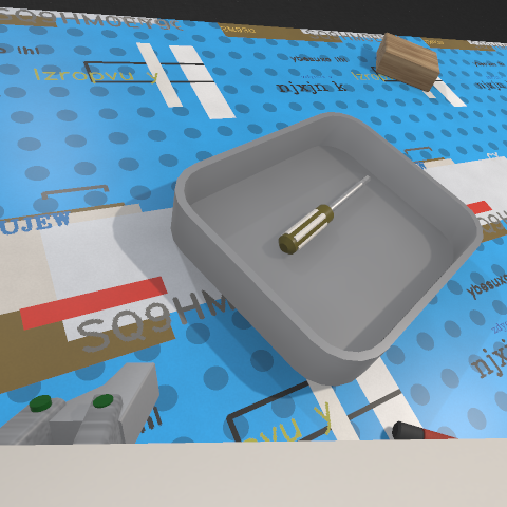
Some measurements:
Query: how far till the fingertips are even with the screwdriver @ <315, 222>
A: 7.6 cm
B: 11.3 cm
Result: B
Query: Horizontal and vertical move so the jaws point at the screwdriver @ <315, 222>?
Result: Left by 0.6 cm, up by 1.6 cm
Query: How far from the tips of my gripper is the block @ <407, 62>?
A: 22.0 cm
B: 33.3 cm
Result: B
